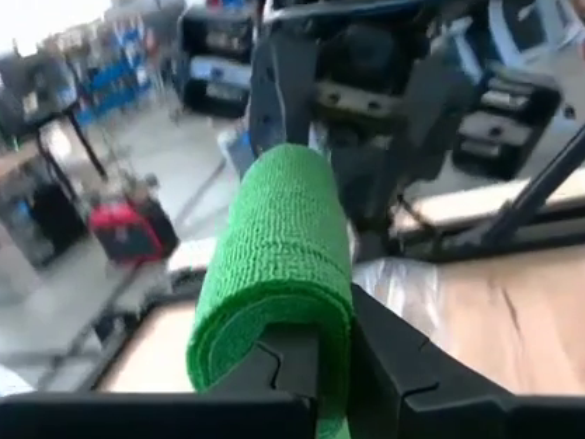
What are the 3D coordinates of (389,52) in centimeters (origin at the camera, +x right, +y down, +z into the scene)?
(4.6, -7.8, 21.5)

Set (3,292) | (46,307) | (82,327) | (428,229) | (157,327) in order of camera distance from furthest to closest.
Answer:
(3,292) → (46,307) → (82,327) → (157,327) → (428,229)

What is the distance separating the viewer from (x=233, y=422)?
0.034 m

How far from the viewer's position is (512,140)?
21.7cm

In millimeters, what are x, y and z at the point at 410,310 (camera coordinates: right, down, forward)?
(128, 99, 493)

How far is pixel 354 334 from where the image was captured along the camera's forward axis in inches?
3.22

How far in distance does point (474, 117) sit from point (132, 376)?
0.545 m

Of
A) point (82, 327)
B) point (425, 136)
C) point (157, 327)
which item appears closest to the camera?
point (425, 136)

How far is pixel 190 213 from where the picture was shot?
10.871 feet

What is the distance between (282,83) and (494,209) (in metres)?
0.484

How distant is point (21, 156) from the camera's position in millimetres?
3430

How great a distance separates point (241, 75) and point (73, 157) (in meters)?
4.285

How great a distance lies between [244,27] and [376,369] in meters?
0.195

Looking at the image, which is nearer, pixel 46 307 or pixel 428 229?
pixel 428 229

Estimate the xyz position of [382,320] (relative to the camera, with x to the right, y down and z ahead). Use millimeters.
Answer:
(16, 18, 82)

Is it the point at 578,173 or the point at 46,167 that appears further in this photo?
the point at 46,167

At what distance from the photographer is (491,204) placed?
61.9 cm

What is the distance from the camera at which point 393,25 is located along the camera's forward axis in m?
0.213

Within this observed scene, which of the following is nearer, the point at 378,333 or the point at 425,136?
the point at 378,333

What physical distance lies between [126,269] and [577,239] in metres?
2.890

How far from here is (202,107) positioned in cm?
23.9

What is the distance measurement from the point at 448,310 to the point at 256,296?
45.3 cm

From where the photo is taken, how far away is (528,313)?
1.507 feet
